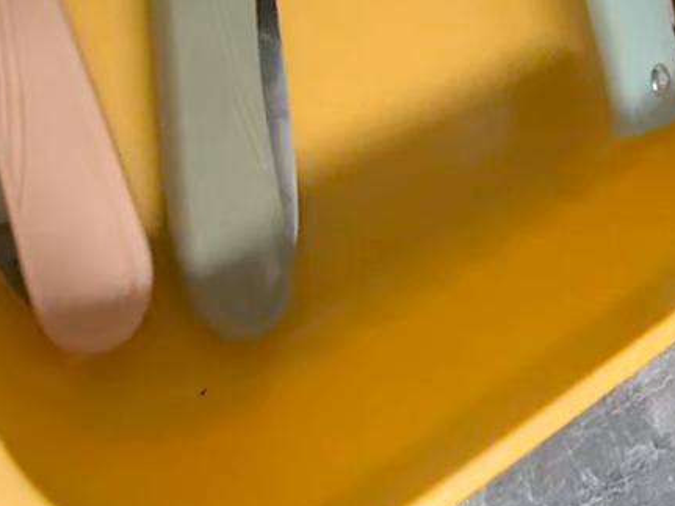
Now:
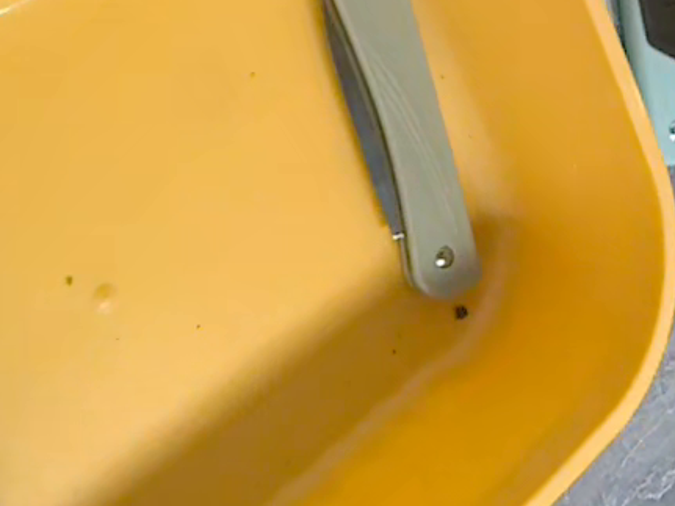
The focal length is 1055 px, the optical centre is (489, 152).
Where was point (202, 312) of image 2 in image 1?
out of view
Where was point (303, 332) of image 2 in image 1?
[569, 31]
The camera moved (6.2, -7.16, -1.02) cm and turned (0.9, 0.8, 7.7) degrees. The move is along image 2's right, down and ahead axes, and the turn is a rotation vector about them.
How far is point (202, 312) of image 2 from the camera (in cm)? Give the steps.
Match in image 1: out of view, so can't triangulate
Estimated depth ≈ 26.3 cm
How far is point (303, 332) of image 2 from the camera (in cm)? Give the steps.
Match in image 1: (569, 31)
Lens distortion: small, but non-square pixels can throw off triangulation
Estimated depth ≈ 27.9 cm
